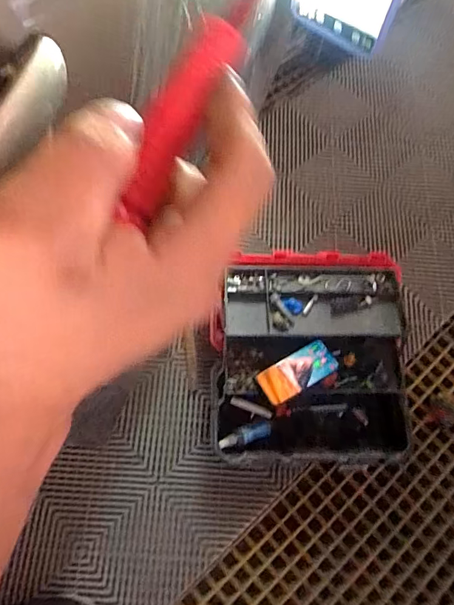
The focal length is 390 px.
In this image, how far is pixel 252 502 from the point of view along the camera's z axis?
862mm

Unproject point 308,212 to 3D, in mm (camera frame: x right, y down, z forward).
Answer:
(234, -260, 1136)

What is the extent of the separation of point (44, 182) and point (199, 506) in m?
0.880

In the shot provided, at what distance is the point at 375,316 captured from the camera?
0.813 m

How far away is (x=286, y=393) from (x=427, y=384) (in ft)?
1.609

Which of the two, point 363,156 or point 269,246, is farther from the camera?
point 363,156

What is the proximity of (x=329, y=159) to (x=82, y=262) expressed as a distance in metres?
1.218

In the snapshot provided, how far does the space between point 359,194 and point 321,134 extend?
23.8 cm

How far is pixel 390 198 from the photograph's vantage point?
116.8cm

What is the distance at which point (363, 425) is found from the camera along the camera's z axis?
0.934 meters

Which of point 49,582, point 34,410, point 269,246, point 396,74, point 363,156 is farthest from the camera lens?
point 396,74

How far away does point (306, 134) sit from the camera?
123.1 centimetres

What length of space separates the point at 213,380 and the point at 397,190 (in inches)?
31.96

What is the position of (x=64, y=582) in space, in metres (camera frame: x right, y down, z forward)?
(-0.321, 0.553, 0.778)

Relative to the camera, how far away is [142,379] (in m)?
0.935

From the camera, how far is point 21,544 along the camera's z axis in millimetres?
768

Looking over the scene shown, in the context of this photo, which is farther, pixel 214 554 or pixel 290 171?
pixel 290 171

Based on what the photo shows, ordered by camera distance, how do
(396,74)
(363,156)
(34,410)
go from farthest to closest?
(396,74) > (363,156) > (34,410)

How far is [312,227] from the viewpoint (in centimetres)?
112.1

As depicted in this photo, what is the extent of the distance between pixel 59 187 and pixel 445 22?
1889 millimetres

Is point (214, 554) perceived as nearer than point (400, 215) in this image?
Yes

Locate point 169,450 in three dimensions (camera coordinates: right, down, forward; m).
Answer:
(-0.130, 0.335, 0.894)

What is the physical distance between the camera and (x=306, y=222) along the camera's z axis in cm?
112.4
